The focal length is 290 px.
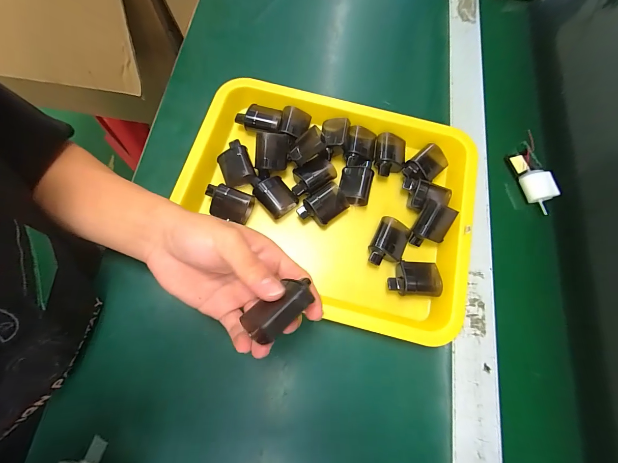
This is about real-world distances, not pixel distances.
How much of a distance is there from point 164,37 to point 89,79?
0.122 m

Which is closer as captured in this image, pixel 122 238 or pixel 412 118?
pixel 122 238

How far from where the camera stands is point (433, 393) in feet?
0.967

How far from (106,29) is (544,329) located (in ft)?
3.736

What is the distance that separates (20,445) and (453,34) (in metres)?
0.749

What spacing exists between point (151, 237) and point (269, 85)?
248mm

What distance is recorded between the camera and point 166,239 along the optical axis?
22.0 centimetres

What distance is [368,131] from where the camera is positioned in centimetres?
36.9

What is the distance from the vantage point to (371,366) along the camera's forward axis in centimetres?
30.8

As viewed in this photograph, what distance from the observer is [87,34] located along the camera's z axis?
375 millimetres

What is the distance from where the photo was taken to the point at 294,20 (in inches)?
17.26

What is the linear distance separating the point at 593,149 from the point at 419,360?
2003mm

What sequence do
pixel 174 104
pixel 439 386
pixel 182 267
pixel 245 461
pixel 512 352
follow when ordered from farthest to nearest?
1. pixel 512 352
2. pixel 174 104
3. pixel 439 386
4. pixel 245 461
5. pixel 182 267

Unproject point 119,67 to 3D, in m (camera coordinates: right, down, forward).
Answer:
(-0.257, -0.223, 0.392)

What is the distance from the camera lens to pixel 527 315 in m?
0.858

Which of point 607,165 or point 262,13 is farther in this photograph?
point 607,165

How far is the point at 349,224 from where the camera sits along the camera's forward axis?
0.345 m

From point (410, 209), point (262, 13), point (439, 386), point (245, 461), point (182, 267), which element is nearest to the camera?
point (182, 267)

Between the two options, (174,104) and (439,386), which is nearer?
(439,386)

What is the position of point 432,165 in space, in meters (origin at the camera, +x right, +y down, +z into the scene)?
(0.163, -0.088, 0.380)

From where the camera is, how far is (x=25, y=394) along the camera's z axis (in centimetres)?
25.2

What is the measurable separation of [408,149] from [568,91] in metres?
1.566

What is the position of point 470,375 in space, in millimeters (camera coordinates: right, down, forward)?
(170, 152, 305)
